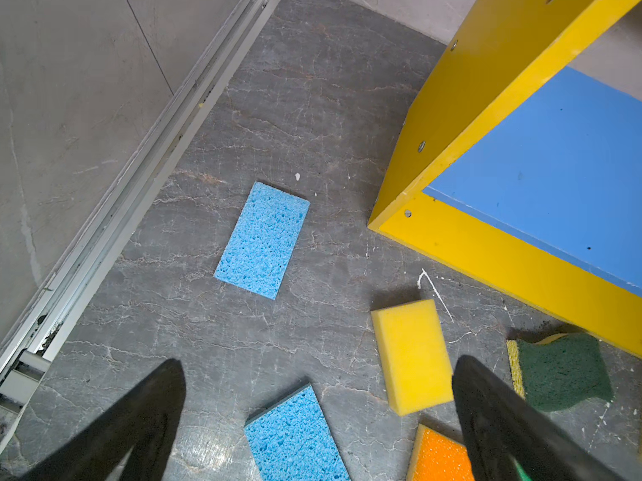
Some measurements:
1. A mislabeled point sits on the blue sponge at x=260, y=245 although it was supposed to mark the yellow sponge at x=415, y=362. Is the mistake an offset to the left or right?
left
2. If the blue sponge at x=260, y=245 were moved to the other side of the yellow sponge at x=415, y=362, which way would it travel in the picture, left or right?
right
